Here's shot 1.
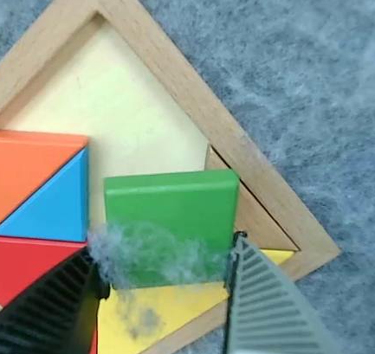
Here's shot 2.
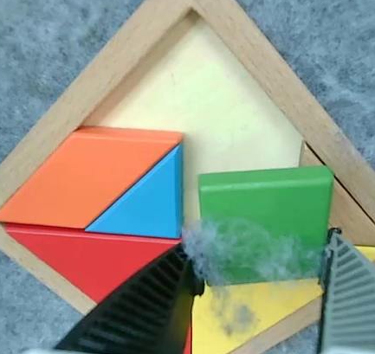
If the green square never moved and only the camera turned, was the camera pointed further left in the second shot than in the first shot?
yes
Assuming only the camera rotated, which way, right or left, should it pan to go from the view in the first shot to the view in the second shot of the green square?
left
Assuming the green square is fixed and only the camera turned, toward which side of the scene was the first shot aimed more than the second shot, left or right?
right
